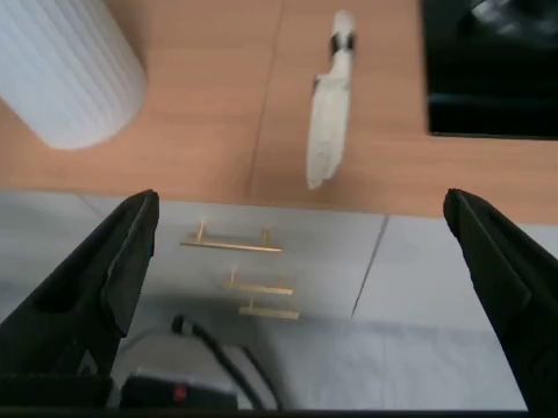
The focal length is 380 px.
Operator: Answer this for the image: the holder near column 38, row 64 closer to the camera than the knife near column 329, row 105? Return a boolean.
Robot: True
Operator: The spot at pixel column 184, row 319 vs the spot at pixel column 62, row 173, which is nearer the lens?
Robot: spot at pixel column 62, row 173
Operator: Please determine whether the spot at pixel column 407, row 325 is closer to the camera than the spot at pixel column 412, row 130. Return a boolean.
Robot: False
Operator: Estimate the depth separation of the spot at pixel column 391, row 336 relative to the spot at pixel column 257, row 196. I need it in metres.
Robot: 0.654
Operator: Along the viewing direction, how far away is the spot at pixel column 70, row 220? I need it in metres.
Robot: 0.543
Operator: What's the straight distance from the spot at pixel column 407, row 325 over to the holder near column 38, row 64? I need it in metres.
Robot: 1.031
